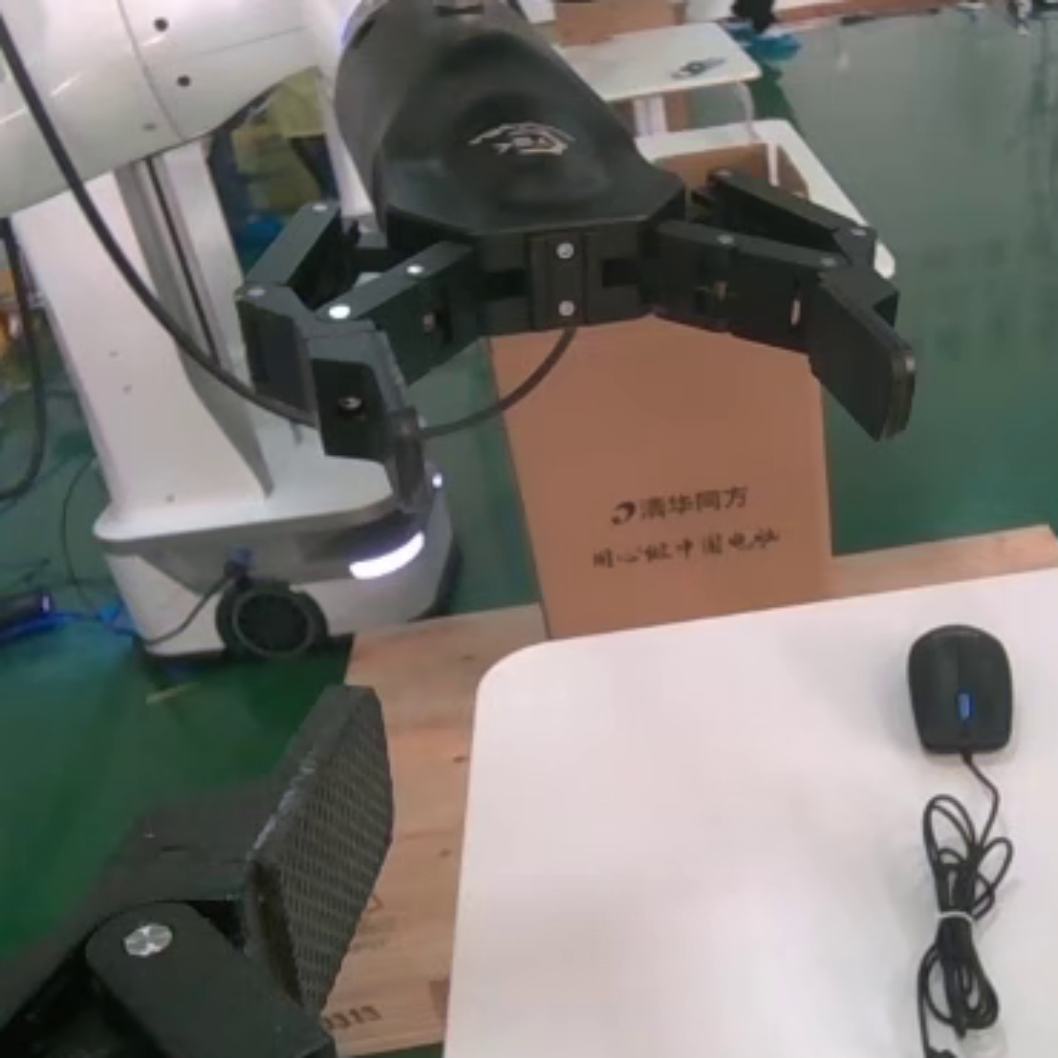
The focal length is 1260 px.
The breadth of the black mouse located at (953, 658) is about 2.3 in.
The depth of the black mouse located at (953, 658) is 29.0 in.
